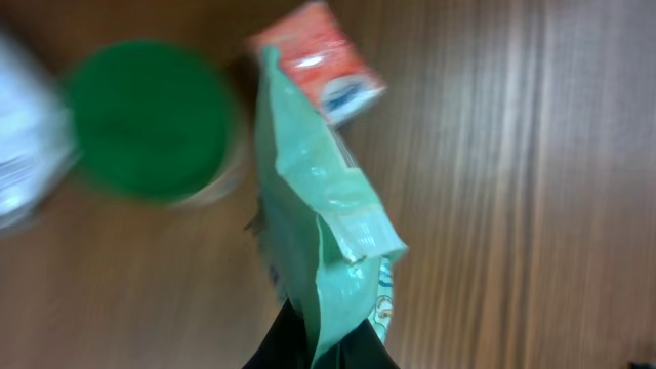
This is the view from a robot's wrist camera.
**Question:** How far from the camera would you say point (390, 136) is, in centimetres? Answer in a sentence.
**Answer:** The estimated depth of point (390, 136) from the camera is 22.9 cm.

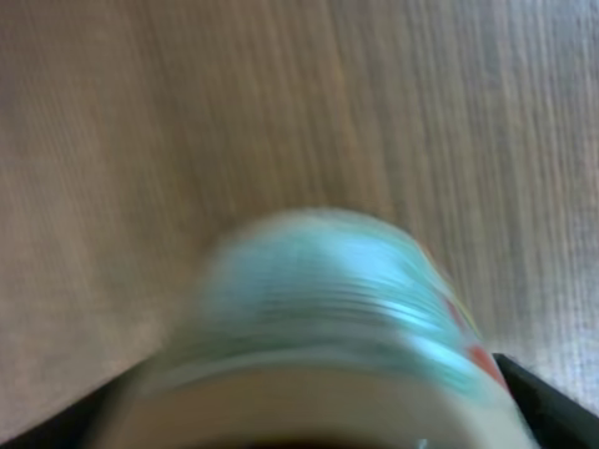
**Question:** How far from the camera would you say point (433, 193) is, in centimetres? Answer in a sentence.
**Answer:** The estimated depth of point (433, 193) from the camera is 10.2 cm.

